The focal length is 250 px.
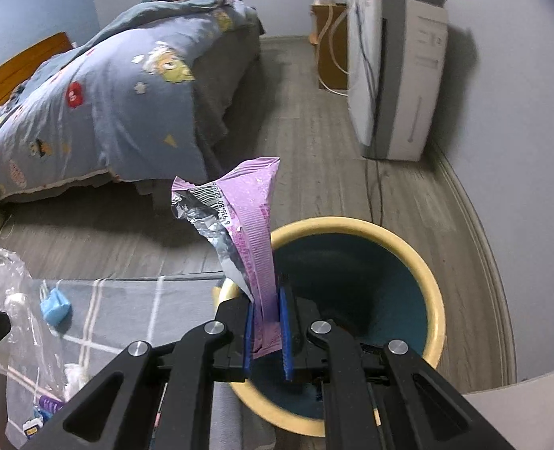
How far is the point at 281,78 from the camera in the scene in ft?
4.453

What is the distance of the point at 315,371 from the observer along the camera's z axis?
65mm

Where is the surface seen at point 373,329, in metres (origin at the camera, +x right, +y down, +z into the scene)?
(0.171, 0.185, 0.382)

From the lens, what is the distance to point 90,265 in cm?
61.2

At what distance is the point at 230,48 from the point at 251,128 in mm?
422

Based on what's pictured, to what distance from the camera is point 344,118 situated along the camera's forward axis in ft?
3.217

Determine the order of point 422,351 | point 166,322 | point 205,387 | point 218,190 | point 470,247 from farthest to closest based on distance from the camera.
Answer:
point 470,247 → point 166,322 → point 422,351 → point 218,190 → point 205,387

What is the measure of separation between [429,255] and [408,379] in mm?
616

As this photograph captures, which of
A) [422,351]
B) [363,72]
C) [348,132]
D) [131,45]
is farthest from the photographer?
[348,132]

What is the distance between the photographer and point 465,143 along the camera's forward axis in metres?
0.538

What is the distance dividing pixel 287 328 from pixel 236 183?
68 millimetres

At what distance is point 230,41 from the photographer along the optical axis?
0.889 metres

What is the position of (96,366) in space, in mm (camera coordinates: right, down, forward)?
(-255, 205, 235)

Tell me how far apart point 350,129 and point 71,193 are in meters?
1.305

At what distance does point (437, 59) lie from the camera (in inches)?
18.43

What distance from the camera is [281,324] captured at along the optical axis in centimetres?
8.9

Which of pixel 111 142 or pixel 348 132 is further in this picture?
pixel 348 132

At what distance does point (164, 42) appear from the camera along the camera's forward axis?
40.7 centimetres

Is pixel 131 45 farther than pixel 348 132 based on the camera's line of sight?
No

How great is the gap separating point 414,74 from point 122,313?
2.855 ft

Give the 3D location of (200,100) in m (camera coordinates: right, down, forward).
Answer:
(-0.225, -0.369, 0.635)

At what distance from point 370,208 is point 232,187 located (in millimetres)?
623

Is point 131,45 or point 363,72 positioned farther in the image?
point 363,72
